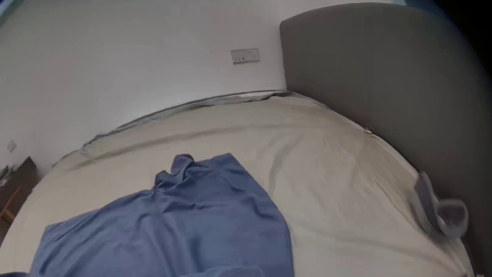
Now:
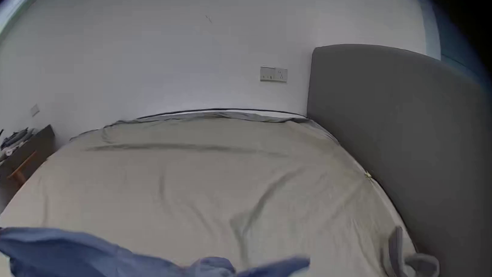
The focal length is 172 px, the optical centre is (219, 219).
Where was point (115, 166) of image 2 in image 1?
[95, 179]
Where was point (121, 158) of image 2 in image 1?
[100, 169]
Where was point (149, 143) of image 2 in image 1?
[127, 147]
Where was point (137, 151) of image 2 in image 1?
[115, 158]
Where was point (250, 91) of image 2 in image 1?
[224, 76]
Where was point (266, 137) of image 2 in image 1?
[253, 114]
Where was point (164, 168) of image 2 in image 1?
[147, 167]
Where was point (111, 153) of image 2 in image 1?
[89, 167]
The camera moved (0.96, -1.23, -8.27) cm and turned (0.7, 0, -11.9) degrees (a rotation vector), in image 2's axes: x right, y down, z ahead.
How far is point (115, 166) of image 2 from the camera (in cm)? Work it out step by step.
Same point in image 1: (95, 179)
Lens distortion: too large to triangulate
Depth by eye ≈ 56.7 cm
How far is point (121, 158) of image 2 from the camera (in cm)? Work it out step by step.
Same point in image 1: (100, 169)
Lens distortion: too large to triangulate
Depth by eye ≈ 61.0 cm
